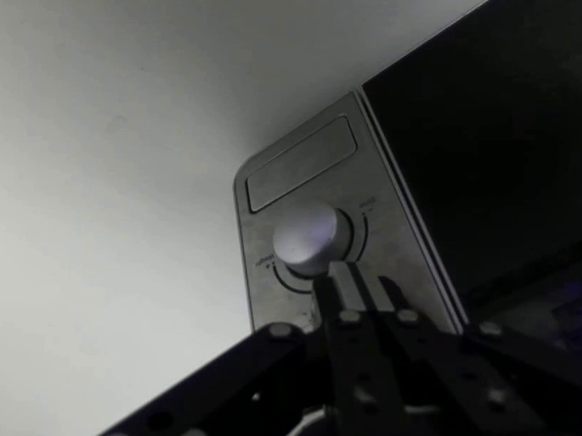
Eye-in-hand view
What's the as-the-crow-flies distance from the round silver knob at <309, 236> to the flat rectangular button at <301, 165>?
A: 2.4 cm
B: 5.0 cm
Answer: B
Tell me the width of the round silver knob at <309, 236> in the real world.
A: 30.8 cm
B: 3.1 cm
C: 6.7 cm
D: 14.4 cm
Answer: B
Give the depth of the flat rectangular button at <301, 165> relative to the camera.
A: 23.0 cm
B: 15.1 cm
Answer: A
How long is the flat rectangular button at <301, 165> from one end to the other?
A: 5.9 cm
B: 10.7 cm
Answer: A
